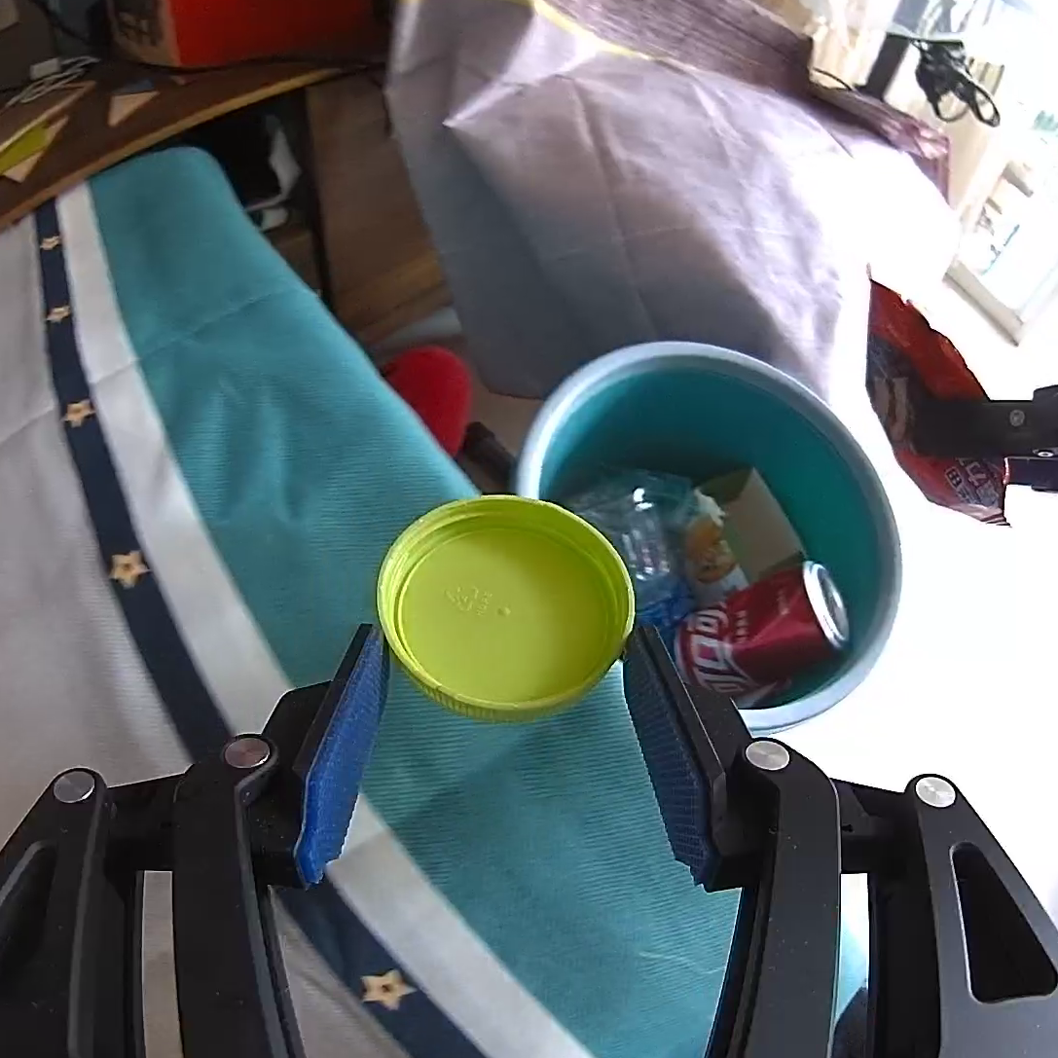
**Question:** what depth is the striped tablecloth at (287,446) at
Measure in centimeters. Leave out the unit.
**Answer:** 23.5

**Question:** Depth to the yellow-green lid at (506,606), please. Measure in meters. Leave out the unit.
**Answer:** 0.129

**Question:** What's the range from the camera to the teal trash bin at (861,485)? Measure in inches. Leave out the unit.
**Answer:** 13.0

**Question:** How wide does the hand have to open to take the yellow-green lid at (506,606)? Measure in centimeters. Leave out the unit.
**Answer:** 5.5

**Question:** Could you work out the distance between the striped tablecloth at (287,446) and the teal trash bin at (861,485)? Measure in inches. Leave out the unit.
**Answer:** 13.0

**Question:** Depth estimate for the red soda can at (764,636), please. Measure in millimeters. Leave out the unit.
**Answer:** 300

